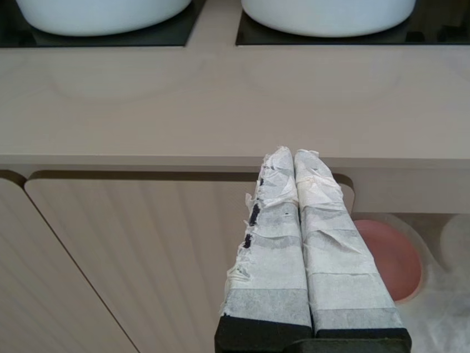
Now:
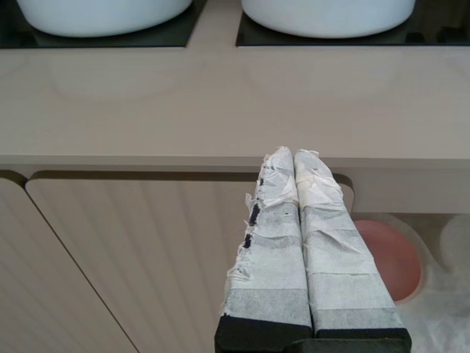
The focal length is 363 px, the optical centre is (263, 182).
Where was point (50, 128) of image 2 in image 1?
[49, 127]
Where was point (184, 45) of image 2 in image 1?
[184, 44]
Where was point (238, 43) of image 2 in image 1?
[237, 42]
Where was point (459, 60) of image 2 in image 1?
[459, 59]
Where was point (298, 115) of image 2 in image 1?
[298, 114]
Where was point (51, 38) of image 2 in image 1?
[50, 37]
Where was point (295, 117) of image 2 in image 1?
[295, 116]
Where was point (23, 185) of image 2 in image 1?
[22, 185]
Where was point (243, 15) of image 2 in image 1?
[243, 14]
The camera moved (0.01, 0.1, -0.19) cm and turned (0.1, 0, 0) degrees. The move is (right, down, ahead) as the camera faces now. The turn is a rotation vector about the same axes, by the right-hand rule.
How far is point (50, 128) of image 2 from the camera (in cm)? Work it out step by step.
Same point in image 1: (49, 127)
Lens distortion: small
With the camera's turn undone = (49, 127) rotated by (-0.1, 0, 0) degrees = (49, 128)
Disparity in x = 49 - 50 = -1 px, too small to triangulate
Depth ≈ 44.2 cm
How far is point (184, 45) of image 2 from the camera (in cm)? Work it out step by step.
Same point in image 1: (184, 44)
Lens distortion: small
With the camera's turn undone = (184, 44) rotated by (-0.1, 0, 0) degrees = (184, 45)
Disparity in x = 184 - 184 = 0 px, too small to triangulate
Depth ≈ 59.2 cm
